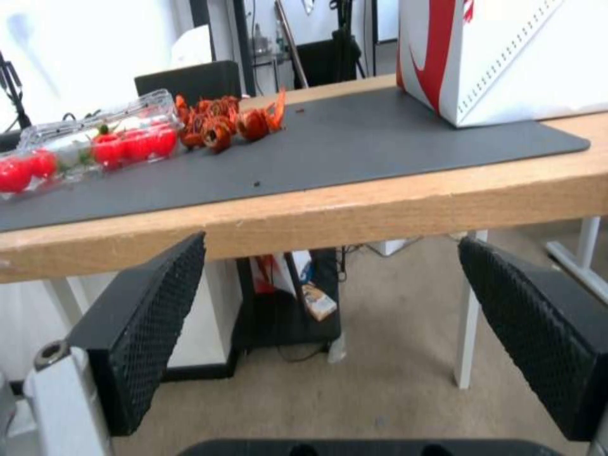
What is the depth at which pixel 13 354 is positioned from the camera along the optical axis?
1174 mm

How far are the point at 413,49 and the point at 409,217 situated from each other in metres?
0.242

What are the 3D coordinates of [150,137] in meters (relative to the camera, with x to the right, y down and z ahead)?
(-0.181, -0.080, 0.354)

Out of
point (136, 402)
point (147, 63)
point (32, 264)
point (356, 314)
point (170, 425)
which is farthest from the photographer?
point (356, 314)

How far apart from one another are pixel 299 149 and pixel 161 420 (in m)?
1.064

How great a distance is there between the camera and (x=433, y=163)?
0.228 m

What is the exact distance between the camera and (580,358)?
68 millimetres

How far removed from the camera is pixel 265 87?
6.097ft

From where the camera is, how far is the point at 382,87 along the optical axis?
592mm

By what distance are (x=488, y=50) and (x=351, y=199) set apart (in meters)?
0.172

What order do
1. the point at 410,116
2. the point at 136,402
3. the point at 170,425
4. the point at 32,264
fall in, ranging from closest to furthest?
the point at 136,402
the point at 32,264
the point at 410,116
the point at 170,425

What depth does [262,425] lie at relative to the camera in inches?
39.39

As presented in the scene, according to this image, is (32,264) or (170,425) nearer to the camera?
(32,264)

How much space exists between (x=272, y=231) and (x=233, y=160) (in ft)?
0.447

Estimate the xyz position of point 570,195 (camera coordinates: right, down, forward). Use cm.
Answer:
(15.8, -1.5, 18.3)

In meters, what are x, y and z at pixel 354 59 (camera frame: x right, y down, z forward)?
(0.329, -0.860, 2.065)

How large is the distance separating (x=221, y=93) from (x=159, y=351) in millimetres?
723

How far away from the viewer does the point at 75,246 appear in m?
0.220

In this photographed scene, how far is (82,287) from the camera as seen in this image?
103.1 cm

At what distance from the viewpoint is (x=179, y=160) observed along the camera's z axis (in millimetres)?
352

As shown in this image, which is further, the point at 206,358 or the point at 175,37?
the point at 206,358

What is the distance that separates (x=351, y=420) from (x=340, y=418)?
37 mm
